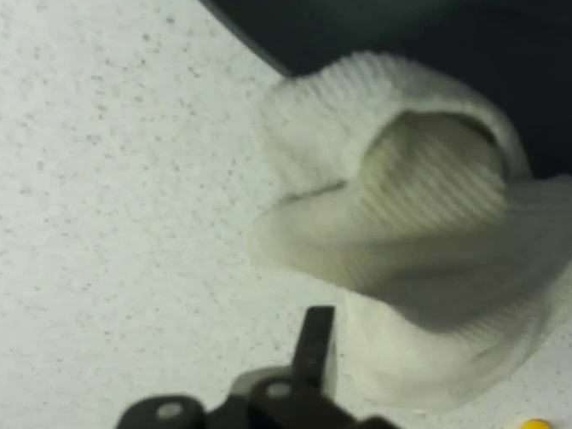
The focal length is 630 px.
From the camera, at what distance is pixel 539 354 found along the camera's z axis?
26.0 cm

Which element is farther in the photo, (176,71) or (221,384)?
(221,384)

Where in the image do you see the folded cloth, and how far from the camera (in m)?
(429, 254), 0.141 m

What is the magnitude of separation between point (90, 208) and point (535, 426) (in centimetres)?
22.6

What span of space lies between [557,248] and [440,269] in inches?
1.43

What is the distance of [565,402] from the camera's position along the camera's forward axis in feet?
0.93

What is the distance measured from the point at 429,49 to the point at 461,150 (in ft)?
0.17

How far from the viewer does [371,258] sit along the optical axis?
0.14 meters

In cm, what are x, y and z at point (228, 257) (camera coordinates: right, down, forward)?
(-2.2, 1.7, 25.0)

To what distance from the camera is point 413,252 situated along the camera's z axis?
0.460ft

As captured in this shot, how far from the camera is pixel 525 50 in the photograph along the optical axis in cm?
16.7

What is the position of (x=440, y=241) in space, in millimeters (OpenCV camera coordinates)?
(35, 6, 139)

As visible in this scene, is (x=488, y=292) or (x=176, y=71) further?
(x=176, y=71)

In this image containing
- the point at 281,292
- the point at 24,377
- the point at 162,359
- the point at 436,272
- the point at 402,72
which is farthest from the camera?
the point at 24,377

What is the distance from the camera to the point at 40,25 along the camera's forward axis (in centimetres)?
20.1

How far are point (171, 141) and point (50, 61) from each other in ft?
0.14

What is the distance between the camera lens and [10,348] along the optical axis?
0.32 metres

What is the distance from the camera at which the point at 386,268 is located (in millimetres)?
142
